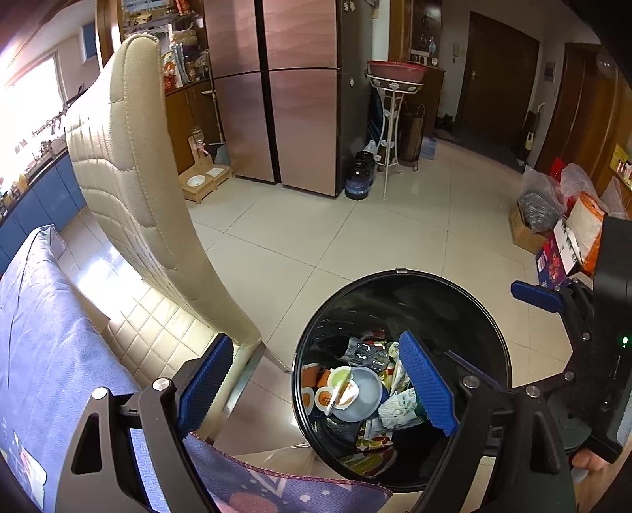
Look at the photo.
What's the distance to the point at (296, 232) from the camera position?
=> Approx. 1.29m
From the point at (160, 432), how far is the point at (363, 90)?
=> Approx. 1.68m
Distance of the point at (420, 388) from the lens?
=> Approx. 0.09m
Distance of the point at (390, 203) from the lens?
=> Approx. 1.45m
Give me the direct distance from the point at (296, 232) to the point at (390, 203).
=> Approx. 0.64m
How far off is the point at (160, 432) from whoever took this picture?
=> Approx. 0.05m
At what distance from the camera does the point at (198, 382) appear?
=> Approx. 0.08m
